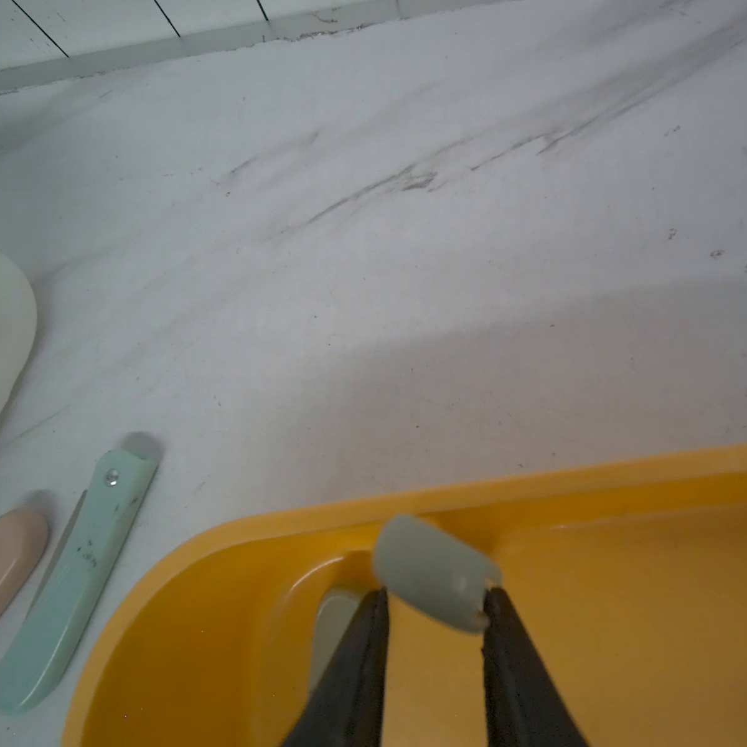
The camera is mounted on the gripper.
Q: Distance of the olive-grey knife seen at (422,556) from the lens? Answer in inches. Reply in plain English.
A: Relative to the camera, the olive-grey knife seen at (422,556) sits at a depth of 3 inches.
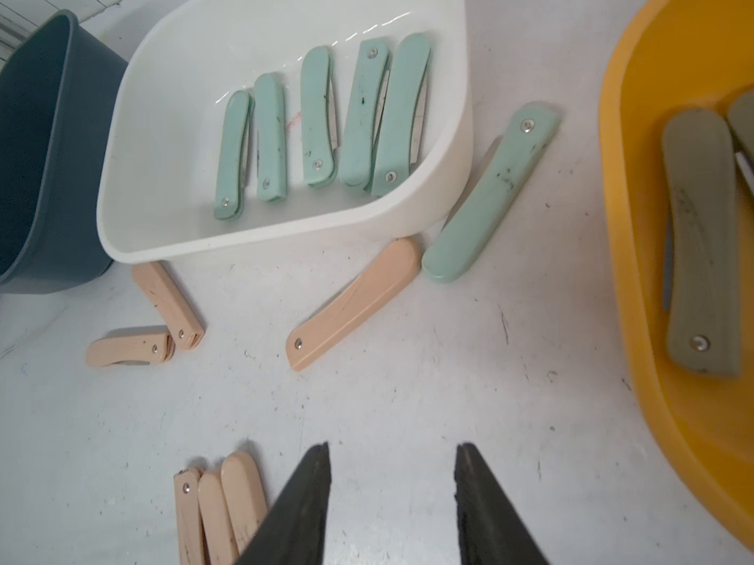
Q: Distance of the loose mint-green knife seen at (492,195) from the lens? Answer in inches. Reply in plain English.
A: Relative to the camera, the loose mint-green knife seen at (492,195) sits at a depth of 7 inches.
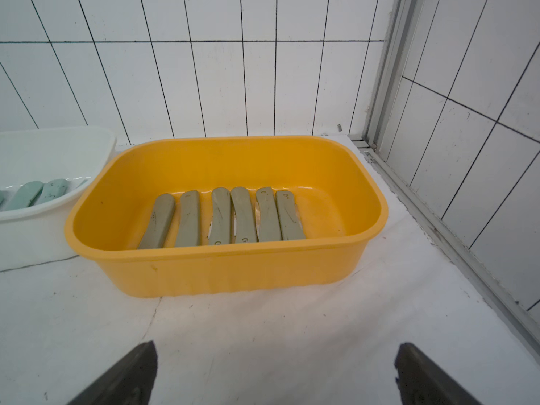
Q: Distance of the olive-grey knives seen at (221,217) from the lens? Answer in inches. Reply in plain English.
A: Relative to the camera, the olive-grey knives seen at (221,217) sits at a depth of 10 inches.
